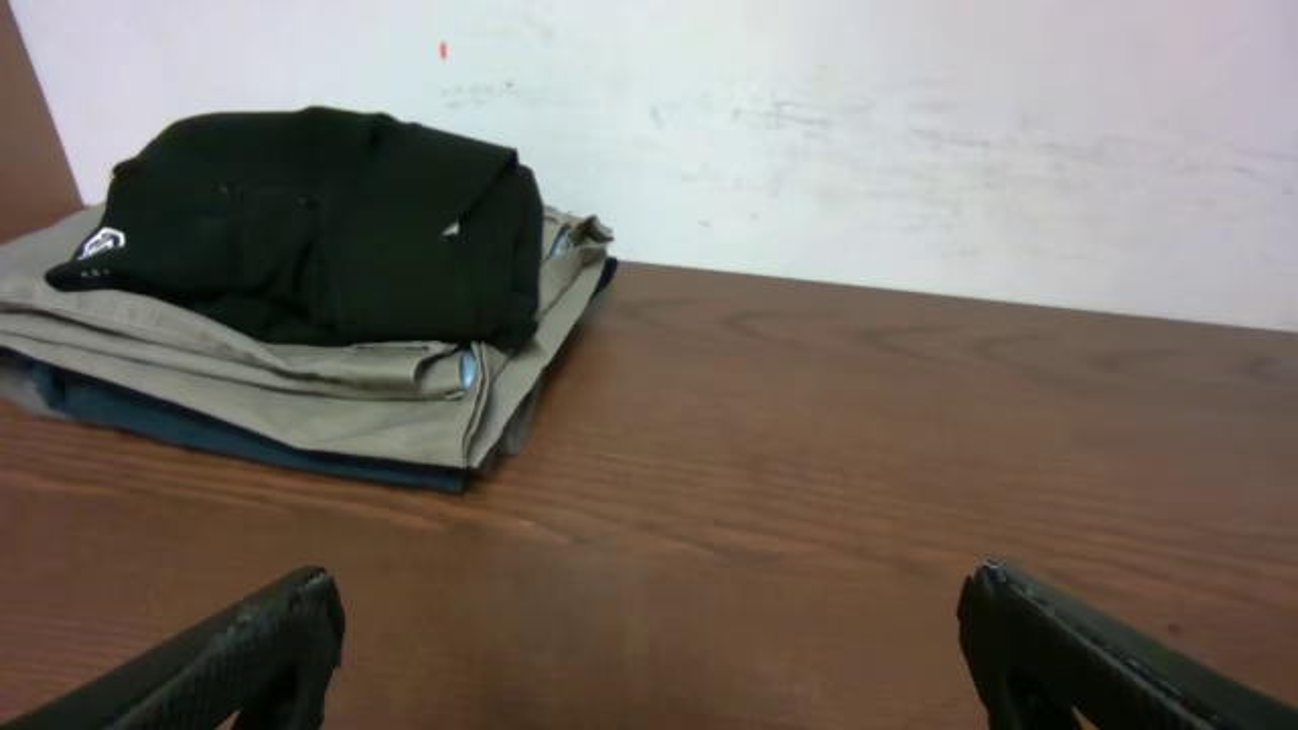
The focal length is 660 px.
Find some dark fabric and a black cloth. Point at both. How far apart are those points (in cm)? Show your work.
Dark fabric: at (88, 398), depth ≈ 34.0 cm
Black cloth: at (331, 226), depth ≈ 35.3 cm
Difference in the image plane ≈ 15.3 cm
Depth difference = 35.3 − 34.0 = 1.3 cm
Distance = √(difference in the image plane² + depth difference²) = √(15.3² + 1.3²) = 15.4 cm
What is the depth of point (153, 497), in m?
0.313
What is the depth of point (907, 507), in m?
0.361
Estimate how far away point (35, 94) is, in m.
0.551
